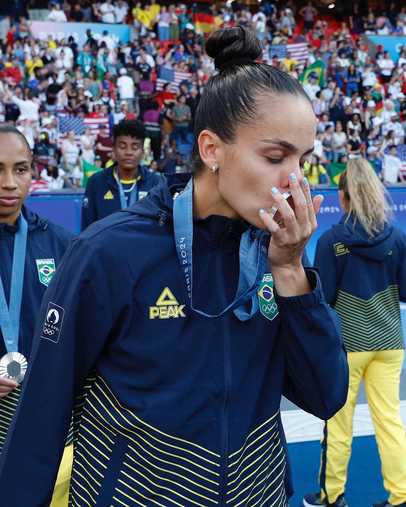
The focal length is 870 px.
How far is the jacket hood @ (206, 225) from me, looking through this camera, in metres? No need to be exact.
1.2m
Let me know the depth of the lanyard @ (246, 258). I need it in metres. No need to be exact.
1.2m
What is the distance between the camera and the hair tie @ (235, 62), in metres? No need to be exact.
1.2m
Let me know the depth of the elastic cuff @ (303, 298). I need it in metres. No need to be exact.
1.2m
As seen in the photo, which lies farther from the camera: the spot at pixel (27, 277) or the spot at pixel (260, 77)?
The spot at pixel (27, 277)
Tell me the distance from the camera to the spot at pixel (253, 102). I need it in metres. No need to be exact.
1.2m
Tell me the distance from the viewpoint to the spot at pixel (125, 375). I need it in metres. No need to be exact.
1.2m
